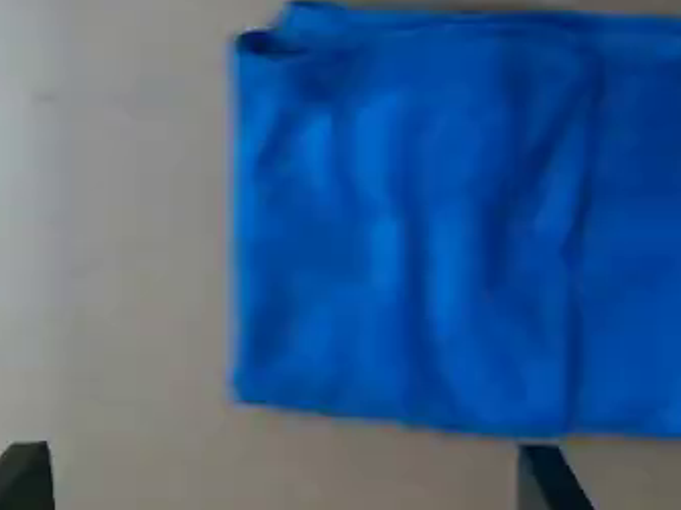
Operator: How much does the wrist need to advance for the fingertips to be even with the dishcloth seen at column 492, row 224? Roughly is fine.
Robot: Moving straight along its axis, the tool tip reaches the level of the dishcloth seen at column 492, row 224 after 10 centimetres.
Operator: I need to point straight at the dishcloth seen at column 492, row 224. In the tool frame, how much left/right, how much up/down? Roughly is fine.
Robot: The alignment correction needed for the dishcloth seen at column 492, row 224 in the gripper frame is 6 centimetres right and 3 centimetres up.
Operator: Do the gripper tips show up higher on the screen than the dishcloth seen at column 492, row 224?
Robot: No.
